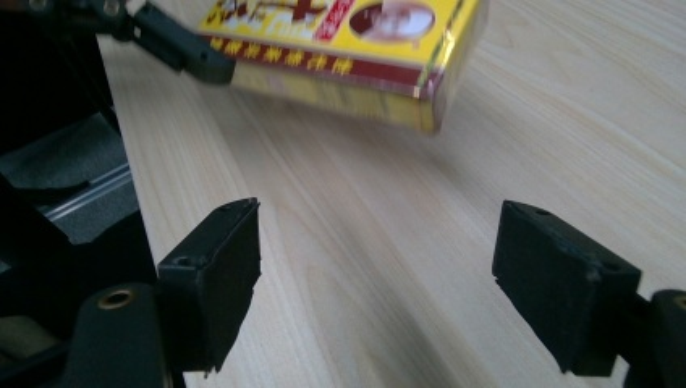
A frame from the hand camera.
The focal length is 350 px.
The box near x=340, y=49 is it farther from camera than the spot at x=178, y=296?
Answer: yep
Depth estimate for the spot at x=141, y=256, please. Answer in a sentence.
Answer: The depth is 29.0cm.
Tell me how far into the scene the spot at x=539, y=193 sits, measured from the camera. Answer in a sentence.
Answer: It's 16.0cm away.
